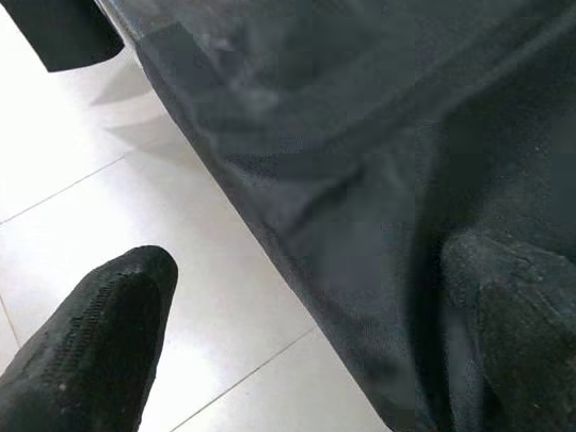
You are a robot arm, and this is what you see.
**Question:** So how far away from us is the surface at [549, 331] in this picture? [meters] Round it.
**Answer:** It's roughly 0.07 m from the lens.

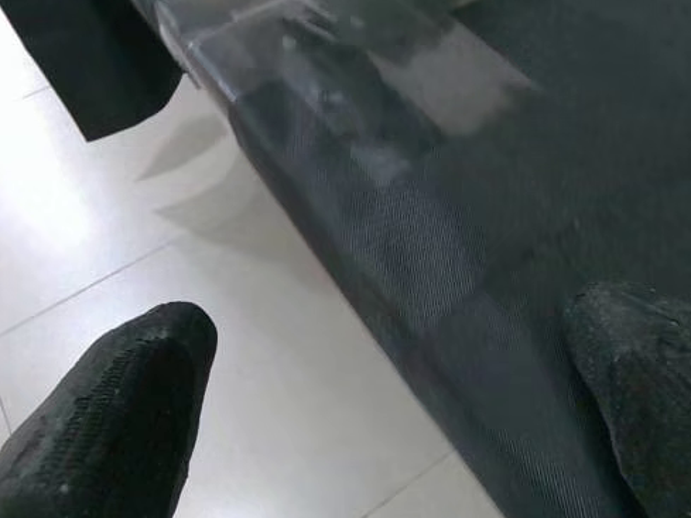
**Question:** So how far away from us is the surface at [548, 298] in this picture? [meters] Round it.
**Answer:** It's roughly 0.11 m from the lens.

